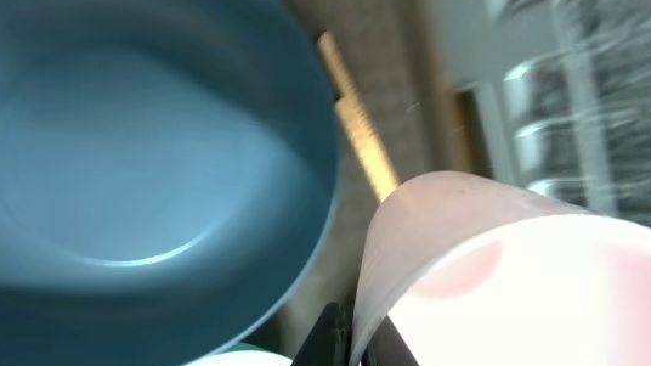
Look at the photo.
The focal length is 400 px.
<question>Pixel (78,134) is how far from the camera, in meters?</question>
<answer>That's 0.201 m.</answer>
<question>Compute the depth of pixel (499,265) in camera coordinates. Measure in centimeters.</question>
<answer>12.0 cm from the camera.</answer>
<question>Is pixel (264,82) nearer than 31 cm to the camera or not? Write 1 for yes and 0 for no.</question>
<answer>1</answer>
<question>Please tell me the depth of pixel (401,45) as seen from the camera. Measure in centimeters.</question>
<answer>The camera is 28.4 cm from pixel (401,45).</answer>
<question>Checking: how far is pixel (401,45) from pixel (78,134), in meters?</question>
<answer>They're about 0.210 m apart.</answer>
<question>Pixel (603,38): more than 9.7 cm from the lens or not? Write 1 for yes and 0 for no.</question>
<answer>1</answer>
